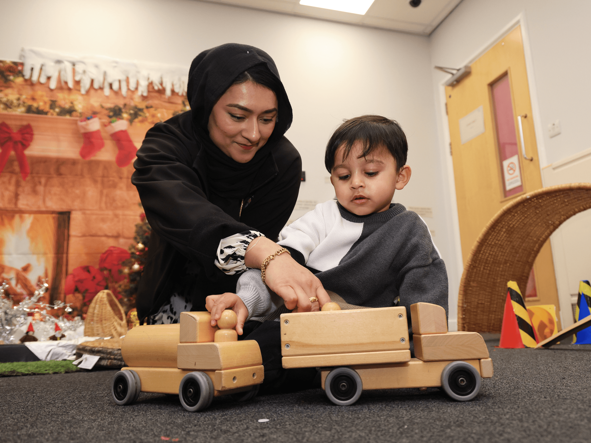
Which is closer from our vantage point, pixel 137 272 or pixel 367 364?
pixel 367 364

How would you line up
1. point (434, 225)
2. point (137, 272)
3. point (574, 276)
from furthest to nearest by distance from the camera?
point (434, 225)
point (137, 272)
point (574, 276)

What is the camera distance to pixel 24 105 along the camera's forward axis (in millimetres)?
3076

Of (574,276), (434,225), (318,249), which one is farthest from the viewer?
(434,225)

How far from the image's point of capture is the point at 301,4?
3.68m

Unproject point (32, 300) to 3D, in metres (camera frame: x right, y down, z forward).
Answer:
(-1.59, 0.48, 2.69)

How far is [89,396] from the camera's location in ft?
2.96

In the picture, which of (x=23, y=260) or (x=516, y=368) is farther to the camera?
(x=23, y=260)

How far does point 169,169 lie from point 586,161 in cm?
224

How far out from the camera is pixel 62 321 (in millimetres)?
2755

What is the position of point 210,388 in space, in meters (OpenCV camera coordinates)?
(-0.13, 0.25, 0.65)

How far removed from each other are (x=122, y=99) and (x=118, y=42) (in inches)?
19.3

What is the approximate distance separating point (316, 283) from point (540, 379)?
0.51 meters

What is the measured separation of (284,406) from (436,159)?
11.8 feet

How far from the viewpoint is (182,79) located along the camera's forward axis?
11.2 ft

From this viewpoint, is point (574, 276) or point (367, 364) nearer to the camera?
point (367, 364)

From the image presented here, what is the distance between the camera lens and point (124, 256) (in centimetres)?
305

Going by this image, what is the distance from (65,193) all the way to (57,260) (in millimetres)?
459

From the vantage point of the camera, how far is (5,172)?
2964 millimetres

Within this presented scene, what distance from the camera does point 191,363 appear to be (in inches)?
26.8

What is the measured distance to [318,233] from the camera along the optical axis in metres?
0.97

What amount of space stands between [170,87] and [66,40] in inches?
31.8

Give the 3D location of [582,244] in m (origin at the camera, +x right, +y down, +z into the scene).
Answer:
(1.61, 0.13, 2.40)
